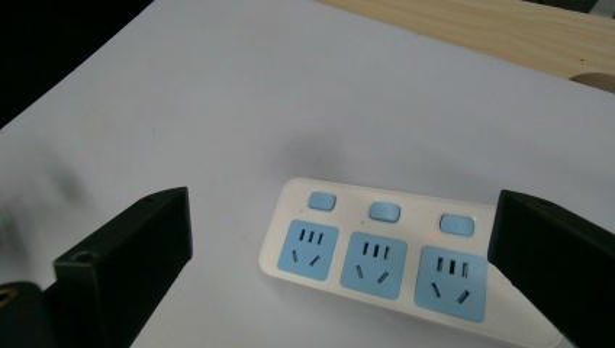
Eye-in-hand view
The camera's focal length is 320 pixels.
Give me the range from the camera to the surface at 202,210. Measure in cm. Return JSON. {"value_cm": 27.3}
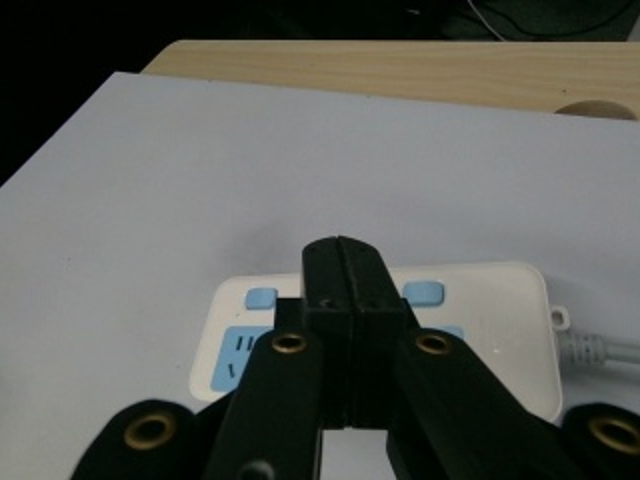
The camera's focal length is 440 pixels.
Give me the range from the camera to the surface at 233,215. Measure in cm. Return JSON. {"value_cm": 32.0}
